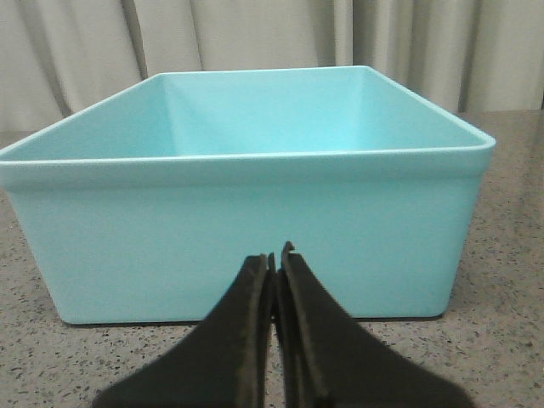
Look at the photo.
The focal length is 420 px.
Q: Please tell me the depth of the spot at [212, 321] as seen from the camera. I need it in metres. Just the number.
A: 0.081
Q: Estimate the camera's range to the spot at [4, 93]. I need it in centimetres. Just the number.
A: 65.3
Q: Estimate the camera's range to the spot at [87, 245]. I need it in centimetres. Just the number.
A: 21.1
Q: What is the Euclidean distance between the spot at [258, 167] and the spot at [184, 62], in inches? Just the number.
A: 19.3
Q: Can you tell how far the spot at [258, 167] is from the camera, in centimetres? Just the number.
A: 18.9
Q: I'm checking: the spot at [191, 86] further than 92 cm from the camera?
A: No.
